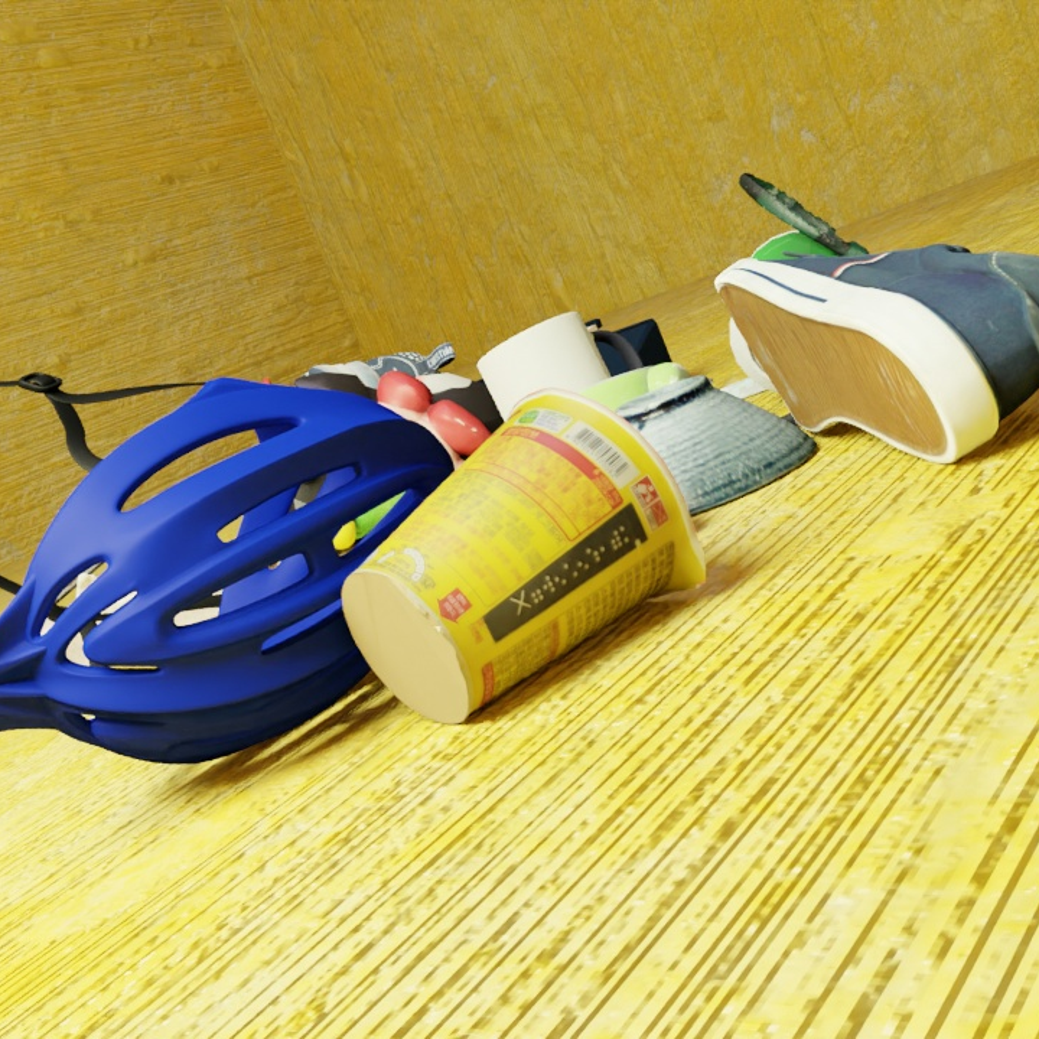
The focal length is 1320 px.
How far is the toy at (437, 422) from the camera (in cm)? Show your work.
Edges: (333, 543), (486, 425)
Real span ≈ 13.6 cm
Apparent span = √((486 - 333)² + (543 - 425)²) = 193 px
Distance from the camera = focal length · real span / apparent span = 1320 · 13.6 / 193 = 93.0 cm
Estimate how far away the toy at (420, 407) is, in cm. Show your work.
Edges: (295, 383), (485, 383)
Real span ≈ 14.7 cm
Apparent span = 485 - 295 = 190 px
Distance from the camera = focal length · real span / apparent span = 1320 · 14.7 / 190 = 102.1 cm
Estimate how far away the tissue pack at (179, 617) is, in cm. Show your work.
Edges: (66, 588), (213, 618)
Real span ≈ 10.9 cm
Apparent span = √((213 - 66)² + (618 - 588)²) = 150 px
Distance from the camera = focal length · real span / apparent span = 1320 · 10.9 / 150 = 95.9 cm
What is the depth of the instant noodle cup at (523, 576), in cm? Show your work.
Edges: (353, 641), (663, 462)
Real span ≈ 13.9 cm
Apparent span = √((663 - 353)² + (641 - 462)²) = 358 px
Distance from the camera = focal length · real span / apparent span = 1320 · 13.9 / 358 = 51.3 cm
